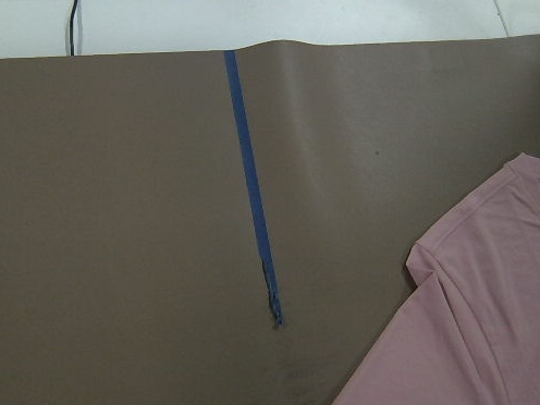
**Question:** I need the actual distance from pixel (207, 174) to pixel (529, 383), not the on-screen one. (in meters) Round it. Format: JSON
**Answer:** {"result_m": 0.32}

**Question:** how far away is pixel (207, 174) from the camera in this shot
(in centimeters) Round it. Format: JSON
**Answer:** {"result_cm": 43}

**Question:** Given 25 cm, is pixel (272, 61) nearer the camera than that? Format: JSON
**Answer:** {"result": false}

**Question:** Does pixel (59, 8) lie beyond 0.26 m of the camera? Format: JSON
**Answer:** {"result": true}

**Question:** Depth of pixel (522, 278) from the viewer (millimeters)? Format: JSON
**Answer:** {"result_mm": 456}

